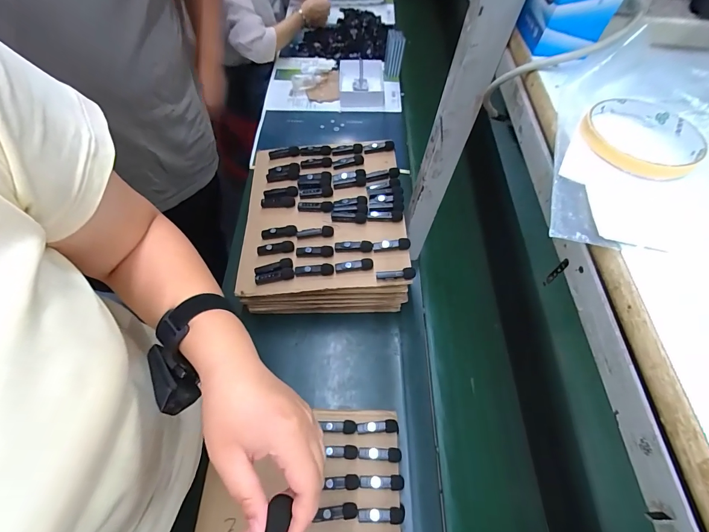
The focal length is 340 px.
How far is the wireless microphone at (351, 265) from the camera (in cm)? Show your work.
Edge pixels: (335, 270), (373, 263)
True size across the line of sight: about 6.6 cm
Apparent size = sqrt((373 - 335)^2 + (270 - 263)^2) = 39 px
Distance = focal length * true size / apparent size = 340 * 6.6 / 39 = 57.5 cm
